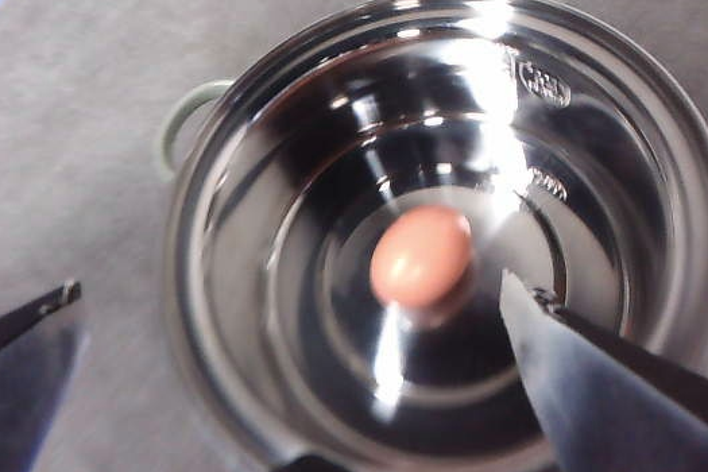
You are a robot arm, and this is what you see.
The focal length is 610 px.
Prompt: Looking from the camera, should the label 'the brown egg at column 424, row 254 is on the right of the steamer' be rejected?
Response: No

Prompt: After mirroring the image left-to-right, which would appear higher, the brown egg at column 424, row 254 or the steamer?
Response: The steamer

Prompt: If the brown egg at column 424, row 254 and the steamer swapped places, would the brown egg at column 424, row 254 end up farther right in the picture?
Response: No

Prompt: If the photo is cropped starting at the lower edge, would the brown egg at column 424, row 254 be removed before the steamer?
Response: Yes

